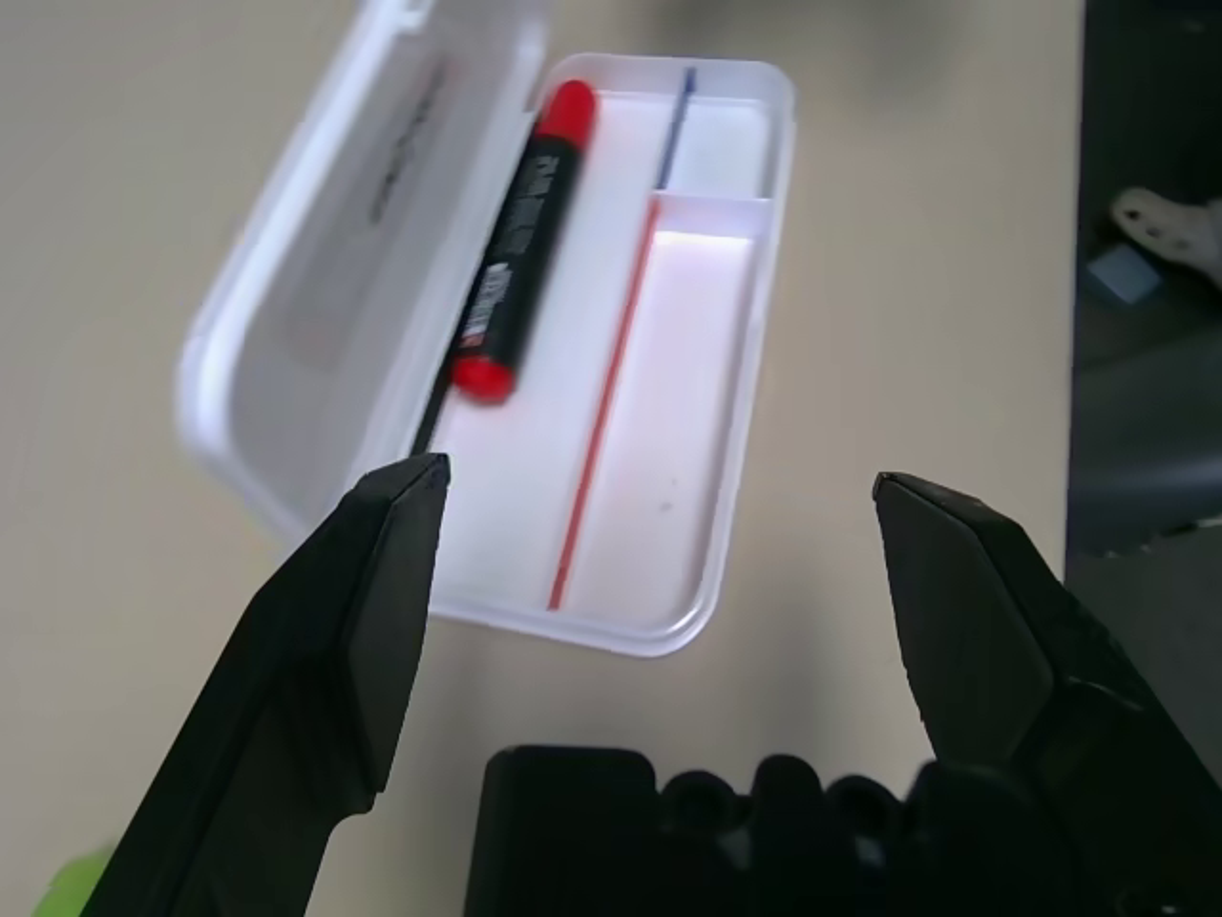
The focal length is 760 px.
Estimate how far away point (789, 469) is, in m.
0.201
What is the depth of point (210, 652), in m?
0.194
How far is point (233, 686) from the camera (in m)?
0.073
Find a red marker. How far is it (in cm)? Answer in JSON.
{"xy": [503, 300], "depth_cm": 21.8}
